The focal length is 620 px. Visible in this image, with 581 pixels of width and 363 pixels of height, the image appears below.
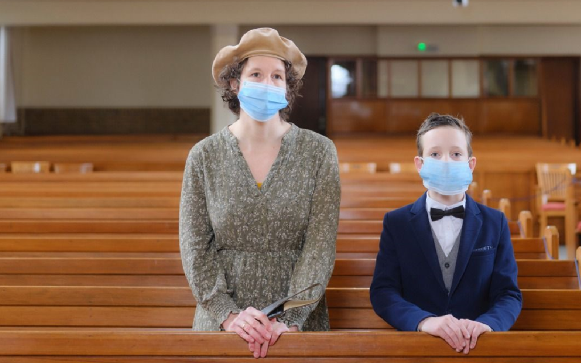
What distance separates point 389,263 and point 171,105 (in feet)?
36.9

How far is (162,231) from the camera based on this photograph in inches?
140

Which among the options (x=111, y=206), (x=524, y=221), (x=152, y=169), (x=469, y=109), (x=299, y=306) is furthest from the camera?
(x=469, y=109)

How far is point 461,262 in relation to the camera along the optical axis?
5.86ft

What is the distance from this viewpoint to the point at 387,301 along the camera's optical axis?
5.83ft

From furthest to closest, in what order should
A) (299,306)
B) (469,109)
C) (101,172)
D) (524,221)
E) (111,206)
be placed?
(469,109) → (101,172) → (111,206) → (524,221) → (299,306)

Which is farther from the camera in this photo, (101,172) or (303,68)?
(101,172)

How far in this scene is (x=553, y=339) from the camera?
1486mm

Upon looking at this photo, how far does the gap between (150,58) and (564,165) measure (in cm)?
834

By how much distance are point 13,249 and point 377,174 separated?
3112mm

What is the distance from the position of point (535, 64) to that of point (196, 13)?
21.9 ft

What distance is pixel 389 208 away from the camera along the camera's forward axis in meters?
3.99

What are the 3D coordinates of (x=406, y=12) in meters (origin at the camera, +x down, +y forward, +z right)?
(-2.49, 9.20, 1.72)

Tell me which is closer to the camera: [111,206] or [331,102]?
[111,206]

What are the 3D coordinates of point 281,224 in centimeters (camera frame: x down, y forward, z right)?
(13, 183, -3)

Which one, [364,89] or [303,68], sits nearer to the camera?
[303,68]

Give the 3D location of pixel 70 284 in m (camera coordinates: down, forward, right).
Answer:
(0.46, 2.77, -0.98)

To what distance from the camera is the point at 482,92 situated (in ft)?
39.2

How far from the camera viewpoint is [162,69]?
1259 cm

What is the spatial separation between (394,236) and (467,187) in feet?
0.85

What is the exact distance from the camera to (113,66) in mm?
12555

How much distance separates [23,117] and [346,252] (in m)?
11.1

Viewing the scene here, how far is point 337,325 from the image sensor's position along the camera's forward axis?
2.38 m
